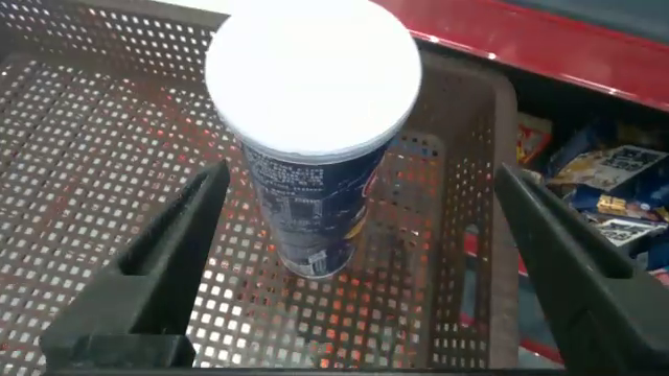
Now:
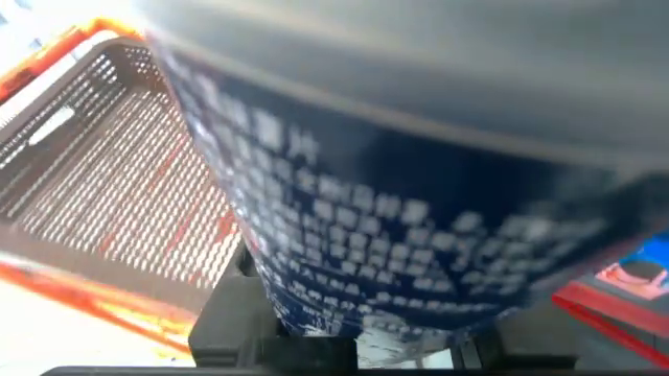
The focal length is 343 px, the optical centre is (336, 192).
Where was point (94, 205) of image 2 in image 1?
out of view
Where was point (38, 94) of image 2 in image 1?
out of view
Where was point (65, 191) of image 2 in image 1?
out of view
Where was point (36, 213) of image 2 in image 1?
out of view
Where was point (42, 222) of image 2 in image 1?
out of view
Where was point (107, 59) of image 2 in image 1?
out of view
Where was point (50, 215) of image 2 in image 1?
out of view
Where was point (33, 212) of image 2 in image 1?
out of view
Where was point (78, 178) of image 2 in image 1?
out of view
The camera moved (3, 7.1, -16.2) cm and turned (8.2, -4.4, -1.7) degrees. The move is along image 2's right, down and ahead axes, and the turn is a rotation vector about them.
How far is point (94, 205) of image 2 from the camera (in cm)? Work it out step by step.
In image 1: out of view, so can't triangulate
Depth ~ 46.1 cm
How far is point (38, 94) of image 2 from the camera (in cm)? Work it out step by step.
In image 1: out of view, so can't triangulate
Depth ~ 47.2 cm
